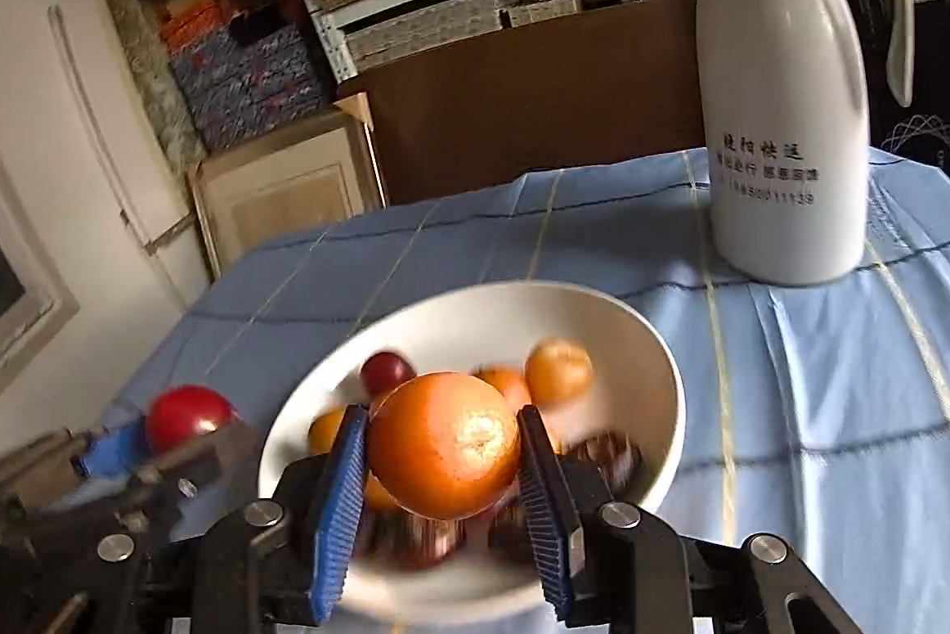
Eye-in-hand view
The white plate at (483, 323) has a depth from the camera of 14.8 in.
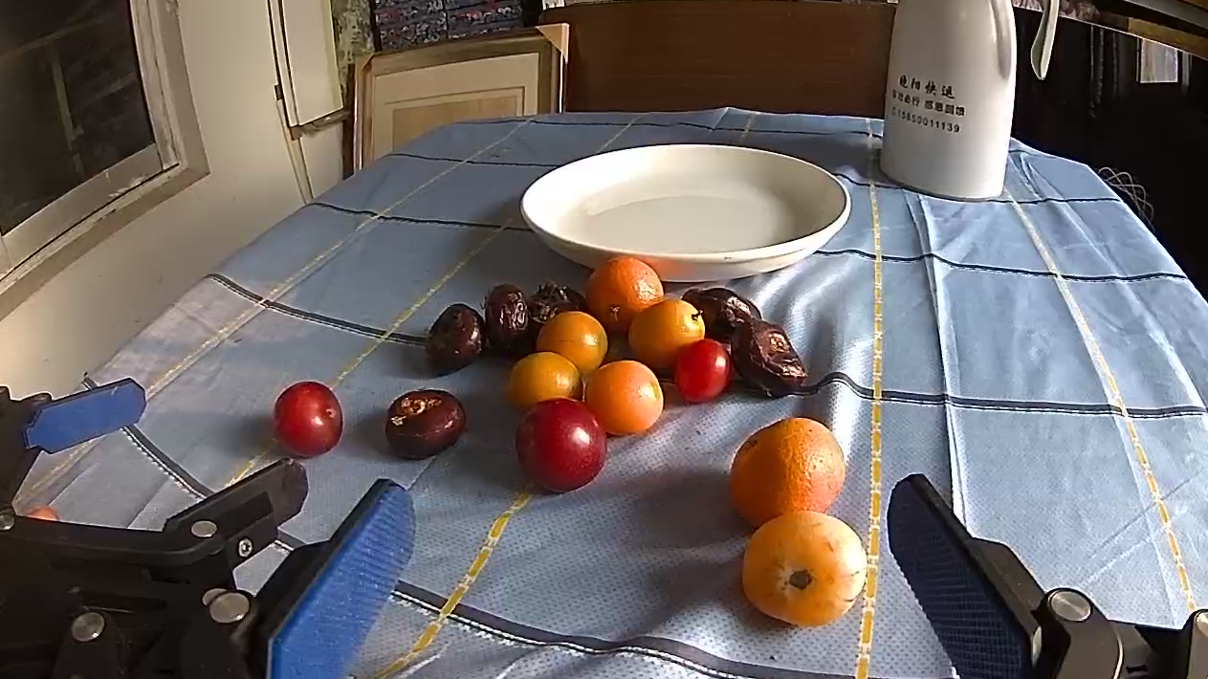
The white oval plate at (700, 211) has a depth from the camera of 19.2 in.
